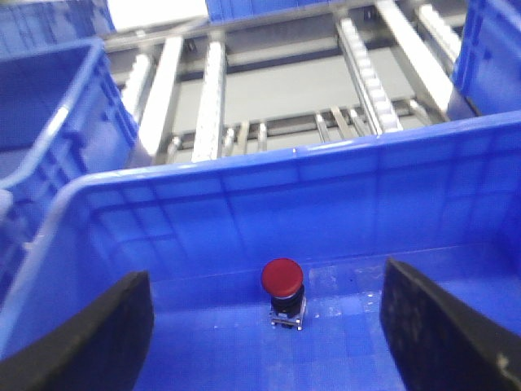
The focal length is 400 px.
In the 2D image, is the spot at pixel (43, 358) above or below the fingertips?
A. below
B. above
A. below
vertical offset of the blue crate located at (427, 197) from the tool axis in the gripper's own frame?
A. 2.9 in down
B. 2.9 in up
A. 2.9 in down
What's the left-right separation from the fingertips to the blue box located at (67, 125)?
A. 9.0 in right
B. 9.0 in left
B. 9.0 in left
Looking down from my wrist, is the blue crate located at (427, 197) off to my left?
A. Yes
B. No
B. No
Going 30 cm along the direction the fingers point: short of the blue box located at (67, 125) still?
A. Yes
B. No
A. Yes
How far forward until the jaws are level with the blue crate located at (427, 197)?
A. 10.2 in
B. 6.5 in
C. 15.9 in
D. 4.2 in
A. 10.2 in
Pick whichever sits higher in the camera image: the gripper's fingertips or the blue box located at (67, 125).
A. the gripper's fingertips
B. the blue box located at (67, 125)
B. the blue box located at (67, 125)
